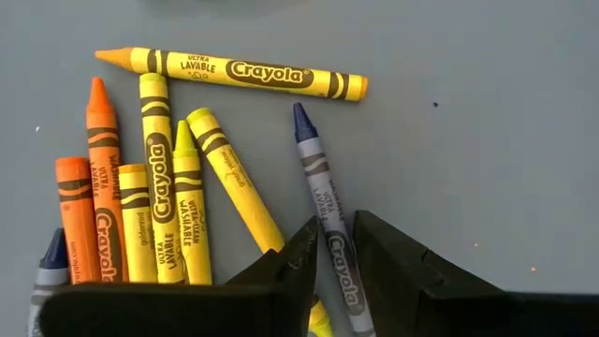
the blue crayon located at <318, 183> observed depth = 10.2 centimeters
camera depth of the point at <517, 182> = 11.0 centimeters
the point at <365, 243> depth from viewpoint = 8.9 centimeters
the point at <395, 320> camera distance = 6.8 centimeters
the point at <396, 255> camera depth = 7.1 centimeters
